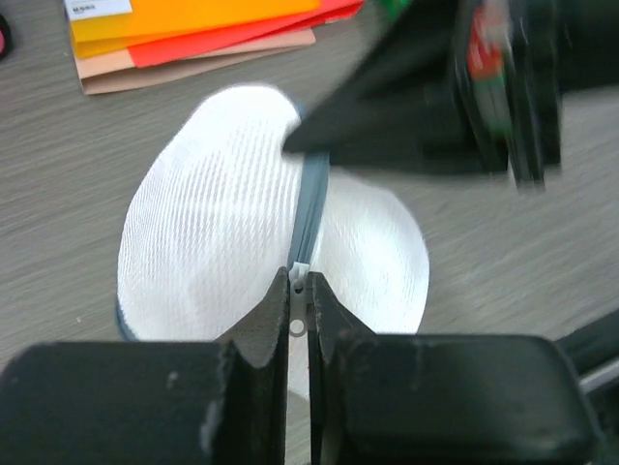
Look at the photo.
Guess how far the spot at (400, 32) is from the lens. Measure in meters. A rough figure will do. 0.15 m or so.
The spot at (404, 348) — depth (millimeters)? 34 mm, roughly.
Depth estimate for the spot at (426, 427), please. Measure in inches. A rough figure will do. Roughly 1 in.
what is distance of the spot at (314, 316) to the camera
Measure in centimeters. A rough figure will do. It's about 10 cm away.
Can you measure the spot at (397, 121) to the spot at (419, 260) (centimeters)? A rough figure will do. Roughly 9 cm.
